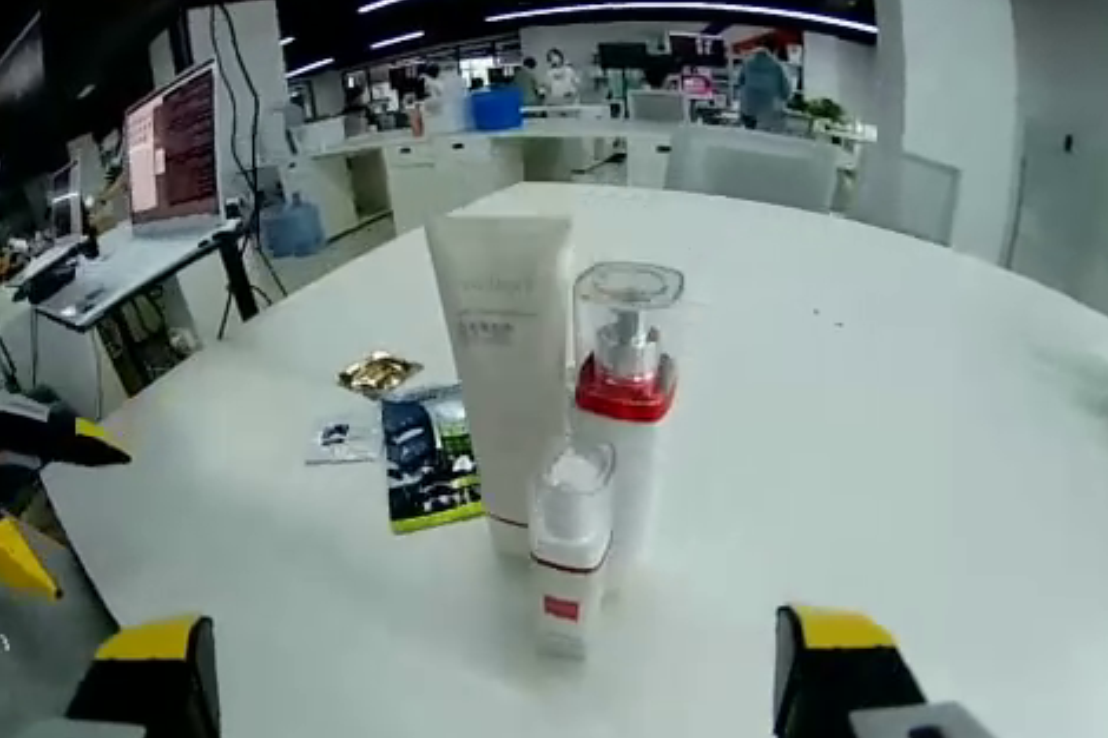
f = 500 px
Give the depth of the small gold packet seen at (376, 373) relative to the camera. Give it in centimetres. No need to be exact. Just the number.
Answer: 46
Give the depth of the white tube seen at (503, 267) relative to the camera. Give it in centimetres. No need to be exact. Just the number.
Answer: 18
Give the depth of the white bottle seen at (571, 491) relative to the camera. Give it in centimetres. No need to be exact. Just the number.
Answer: 16
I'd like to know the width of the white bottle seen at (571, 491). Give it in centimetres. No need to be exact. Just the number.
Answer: 3
